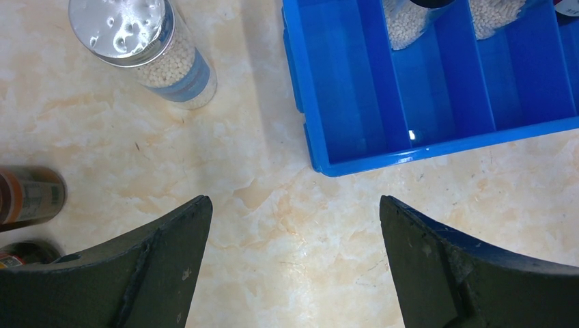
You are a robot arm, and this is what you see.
Relative to the gripper, the silver-lid jar @ (133, 32) is on the left.
The straight-line distance between the gripper tips and the blue tray @ (459, 93) is 0.259 m.
The gap from the gripper tips to the dark black-capped bottle @ (31, 252) is around 0.293 m.
